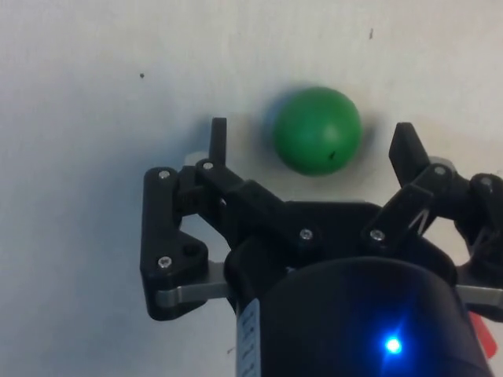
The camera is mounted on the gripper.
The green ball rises 4.2 centimeters from the tabletop.
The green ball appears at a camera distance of 22.2 centimeters.
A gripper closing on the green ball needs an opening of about 4.3 centimeters.
